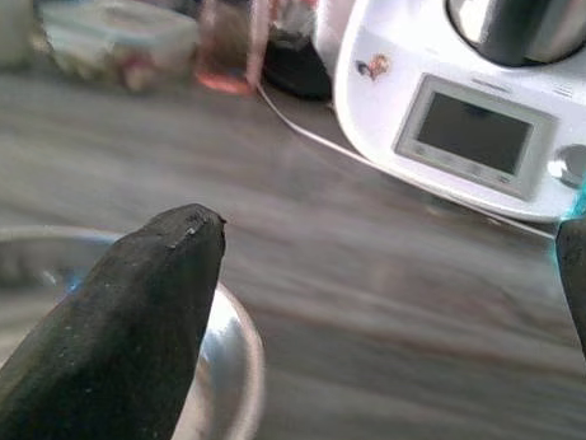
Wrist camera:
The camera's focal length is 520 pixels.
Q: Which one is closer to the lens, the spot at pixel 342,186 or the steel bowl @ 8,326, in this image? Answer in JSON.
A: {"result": "steel bowl @ 8,326"}
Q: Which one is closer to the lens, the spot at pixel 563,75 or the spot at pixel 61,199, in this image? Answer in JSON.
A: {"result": "spot at pixel 61,199"}
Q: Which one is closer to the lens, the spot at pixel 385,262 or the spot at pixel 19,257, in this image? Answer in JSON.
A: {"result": "spot at pixel 19,257"}
